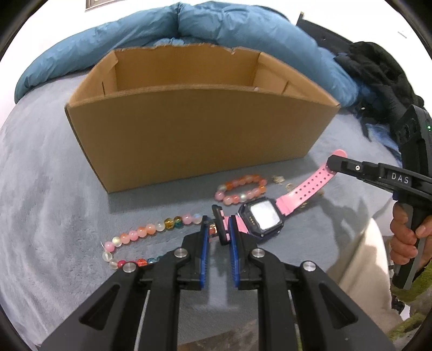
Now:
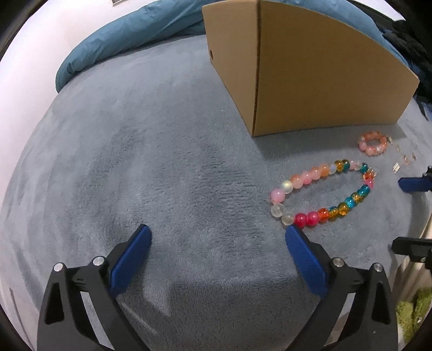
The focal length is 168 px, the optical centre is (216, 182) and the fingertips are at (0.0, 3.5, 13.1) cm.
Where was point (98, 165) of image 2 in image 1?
[25, 204]
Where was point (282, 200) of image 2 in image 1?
[112, 250]
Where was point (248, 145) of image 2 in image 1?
[103, 201]
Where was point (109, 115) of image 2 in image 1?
[36, 155]
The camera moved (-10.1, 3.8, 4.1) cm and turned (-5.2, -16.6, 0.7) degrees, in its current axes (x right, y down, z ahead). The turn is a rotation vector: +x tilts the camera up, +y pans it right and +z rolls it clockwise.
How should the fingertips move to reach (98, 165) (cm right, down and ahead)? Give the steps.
Match in image 1: (25, 204)
Lens distortion: too large to triangulate
Depth ≈ 15.0 cm
Right of the camera ≈ -12.9 cm
Down from the camera ≈ -1.9 cm
From the fingertips = (right, down, depth) − fingertips = (-12.9, -1.9, 15.0) − (0.0, 3.5, 13.1) = (-12.9, -5.4, 1.9) cm
Would the fingertips close on that exact spot? no
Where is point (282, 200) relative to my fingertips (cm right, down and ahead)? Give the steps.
Match in image 1: (112, 250)
Lens distortion: too large to triangulate
Depth ≈ 11.2 cm
Right of the camera ≈ 4.7 cm
Down from the camera ≈ 1.3 cm
From the fingertips = (right, down, depth) − fingertips = (4.7, 1.3, 11.2) − (0.0, 3.5, 13.1) = (4.7, -2.2, -1.9) cm
Would the fingertips close on that exact spot? no
